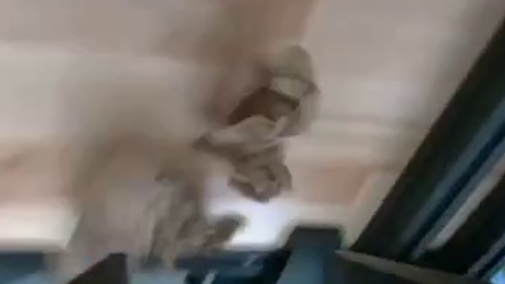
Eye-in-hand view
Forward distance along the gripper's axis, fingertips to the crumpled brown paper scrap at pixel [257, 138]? ~3.3 in
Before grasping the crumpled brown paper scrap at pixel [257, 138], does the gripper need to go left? no
